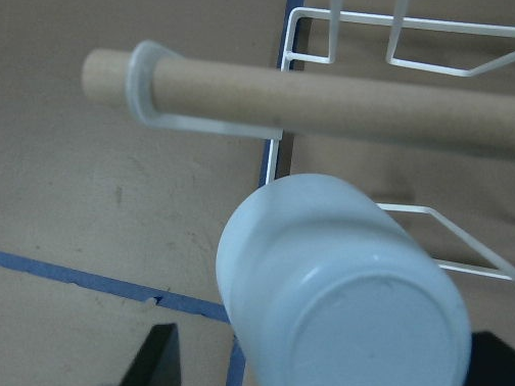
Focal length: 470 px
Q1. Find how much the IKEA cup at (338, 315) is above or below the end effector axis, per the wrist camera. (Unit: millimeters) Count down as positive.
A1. -26

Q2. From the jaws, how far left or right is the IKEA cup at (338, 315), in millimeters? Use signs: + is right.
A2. 1

